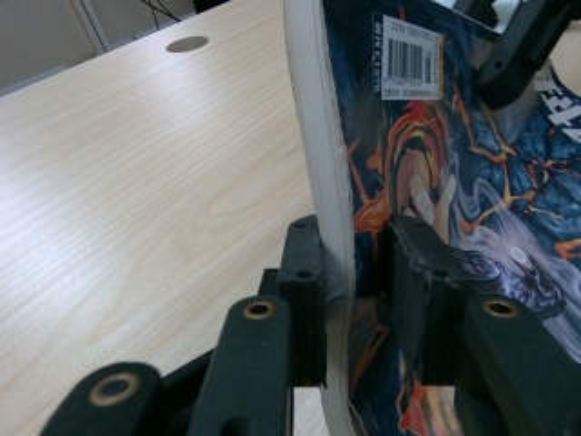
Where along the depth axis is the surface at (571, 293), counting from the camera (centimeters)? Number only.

15.6

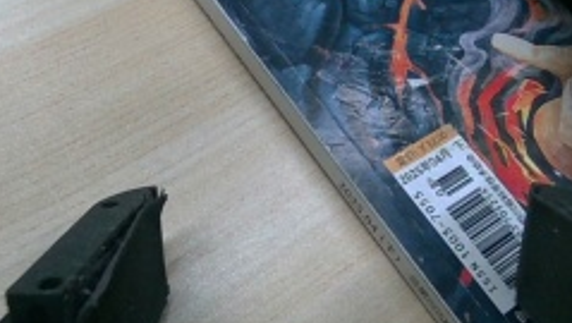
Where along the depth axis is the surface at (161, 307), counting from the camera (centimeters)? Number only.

9.1

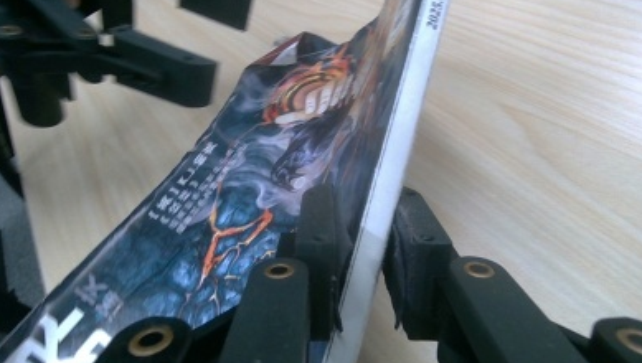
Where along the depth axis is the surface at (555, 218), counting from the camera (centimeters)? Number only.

15.2

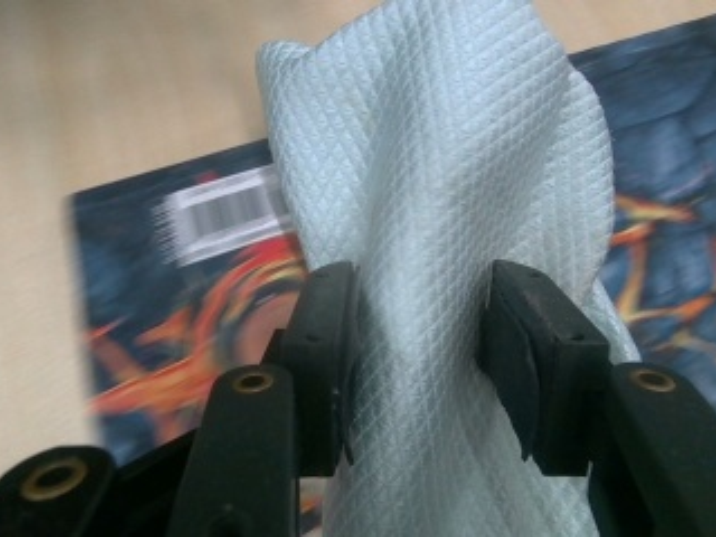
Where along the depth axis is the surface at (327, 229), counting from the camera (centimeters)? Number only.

9.7

